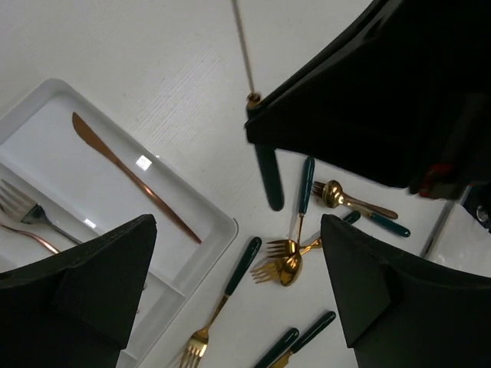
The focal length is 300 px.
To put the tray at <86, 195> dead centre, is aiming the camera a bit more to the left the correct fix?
yes
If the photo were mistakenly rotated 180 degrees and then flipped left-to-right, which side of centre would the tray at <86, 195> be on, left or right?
left
